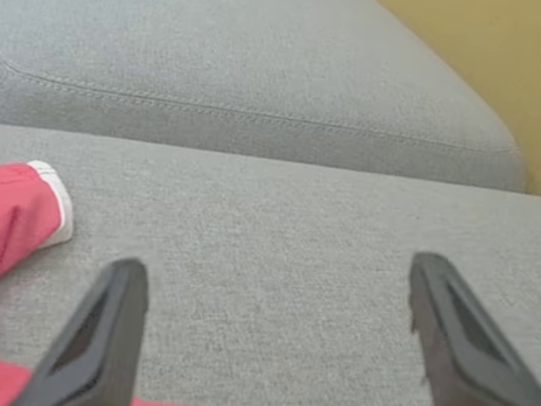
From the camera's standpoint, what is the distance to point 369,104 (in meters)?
0.63

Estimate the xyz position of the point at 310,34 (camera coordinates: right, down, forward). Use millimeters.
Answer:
(42, -175, 699)

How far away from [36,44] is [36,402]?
534 mm

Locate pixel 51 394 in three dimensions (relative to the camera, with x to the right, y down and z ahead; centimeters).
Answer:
(-2.6, 2.3, 7.8)

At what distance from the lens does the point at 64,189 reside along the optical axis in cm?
29.8

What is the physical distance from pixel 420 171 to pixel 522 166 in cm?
15.7

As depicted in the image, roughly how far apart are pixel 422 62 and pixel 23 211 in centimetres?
60.8

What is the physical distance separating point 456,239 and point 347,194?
6.8cm

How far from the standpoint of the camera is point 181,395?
22.3cm

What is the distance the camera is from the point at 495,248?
14.79 inches

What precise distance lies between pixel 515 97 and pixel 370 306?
1.898 ft

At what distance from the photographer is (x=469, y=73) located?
0.88m

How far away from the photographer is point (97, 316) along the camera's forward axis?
9.3cm

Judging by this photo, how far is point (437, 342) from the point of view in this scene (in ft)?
0.29

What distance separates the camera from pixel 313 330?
26.8 centimetres

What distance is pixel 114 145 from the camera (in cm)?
39.8

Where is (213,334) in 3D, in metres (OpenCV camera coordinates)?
(-0.021, 0.050, 0.251)

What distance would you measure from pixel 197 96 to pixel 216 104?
0.057ft
